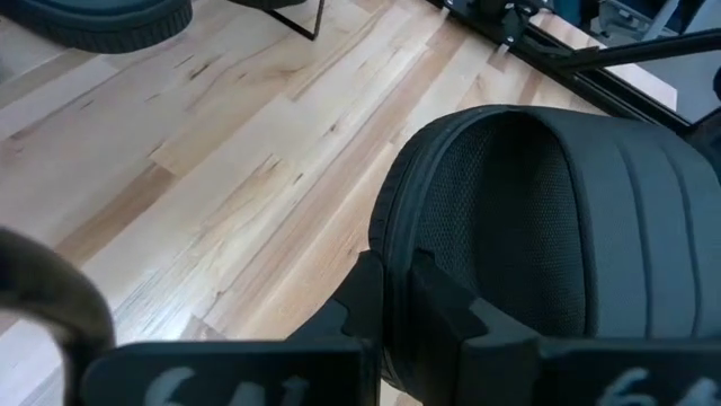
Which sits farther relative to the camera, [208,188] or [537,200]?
[208,188]

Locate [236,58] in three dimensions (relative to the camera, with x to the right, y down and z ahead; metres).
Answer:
(-0.149, -0.174, 0.424)

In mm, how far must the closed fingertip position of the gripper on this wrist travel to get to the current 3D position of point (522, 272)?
45

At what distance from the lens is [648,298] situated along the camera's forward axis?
4.01 inches

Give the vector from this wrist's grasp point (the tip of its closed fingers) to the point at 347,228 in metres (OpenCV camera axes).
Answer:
(-0.025, 0.002, 0.250)

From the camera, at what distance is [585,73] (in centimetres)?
57.0

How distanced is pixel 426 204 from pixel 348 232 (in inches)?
9.75

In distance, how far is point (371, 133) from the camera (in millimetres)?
423

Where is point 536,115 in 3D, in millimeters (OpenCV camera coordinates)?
(59, -31, 123)

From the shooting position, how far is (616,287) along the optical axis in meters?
0.100

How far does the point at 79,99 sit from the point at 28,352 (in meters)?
0.230

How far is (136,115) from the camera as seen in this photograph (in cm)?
35.7

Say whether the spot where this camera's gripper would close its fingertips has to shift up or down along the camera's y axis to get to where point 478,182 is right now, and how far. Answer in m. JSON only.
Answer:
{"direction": "up", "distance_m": 0.028}

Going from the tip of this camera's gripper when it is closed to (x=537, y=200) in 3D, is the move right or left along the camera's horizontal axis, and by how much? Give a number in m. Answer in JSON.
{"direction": "right", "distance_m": 0.049}

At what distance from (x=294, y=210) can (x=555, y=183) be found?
0.267 m

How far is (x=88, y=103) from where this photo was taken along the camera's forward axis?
0.350 meters

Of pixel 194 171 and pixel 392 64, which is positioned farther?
pixel 392 64

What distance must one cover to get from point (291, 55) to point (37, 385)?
15.37 inches

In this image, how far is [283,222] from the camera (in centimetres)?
34.5

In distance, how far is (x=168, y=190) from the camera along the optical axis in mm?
330

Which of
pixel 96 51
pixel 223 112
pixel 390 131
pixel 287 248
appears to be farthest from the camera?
pixel 390 131

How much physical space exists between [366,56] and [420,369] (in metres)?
0.466

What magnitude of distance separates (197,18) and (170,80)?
107 mm

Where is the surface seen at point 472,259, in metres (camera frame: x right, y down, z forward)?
(0.037, 0.018, 0.124)

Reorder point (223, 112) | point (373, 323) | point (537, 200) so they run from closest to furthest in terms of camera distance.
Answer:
point (373, 323) → point (537, 200) → point (223, 112)

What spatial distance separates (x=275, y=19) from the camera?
0.471m

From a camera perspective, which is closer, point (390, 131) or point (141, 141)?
point (141, 141)
